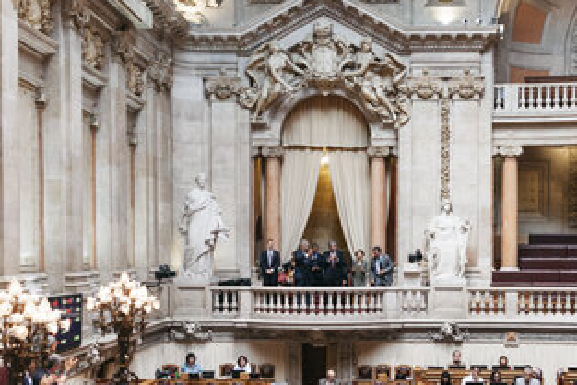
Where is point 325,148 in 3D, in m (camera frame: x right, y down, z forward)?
(0.94, -1.10, 23.84)

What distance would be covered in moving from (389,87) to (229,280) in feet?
20.2

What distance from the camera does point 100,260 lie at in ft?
59.5

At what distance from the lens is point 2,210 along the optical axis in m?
12.9

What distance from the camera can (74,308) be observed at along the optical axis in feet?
46.9

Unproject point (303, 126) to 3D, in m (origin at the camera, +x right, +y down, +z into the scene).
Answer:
(0.38, -1.65, 23.78)

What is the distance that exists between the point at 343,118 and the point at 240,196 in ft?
10.7

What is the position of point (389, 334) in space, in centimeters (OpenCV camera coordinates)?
(227, 318, 2075)

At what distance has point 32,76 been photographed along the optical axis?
15309mm

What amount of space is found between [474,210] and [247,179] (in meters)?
5.64

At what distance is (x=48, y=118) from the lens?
628 inches

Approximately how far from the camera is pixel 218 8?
23735 mm

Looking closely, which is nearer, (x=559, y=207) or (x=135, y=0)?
(x=135, y=0)

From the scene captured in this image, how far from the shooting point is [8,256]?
13.0 metres

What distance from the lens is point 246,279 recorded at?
71.1ft

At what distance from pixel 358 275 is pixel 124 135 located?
6.67 metres

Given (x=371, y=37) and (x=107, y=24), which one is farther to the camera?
(x=371, y=37)

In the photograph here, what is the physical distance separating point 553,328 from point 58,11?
40.0 feet

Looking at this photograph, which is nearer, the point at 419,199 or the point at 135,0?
the point at 135,0

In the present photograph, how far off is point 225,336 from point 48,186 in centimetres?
650

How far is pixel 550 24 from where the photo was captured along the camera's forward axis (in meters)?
26.2
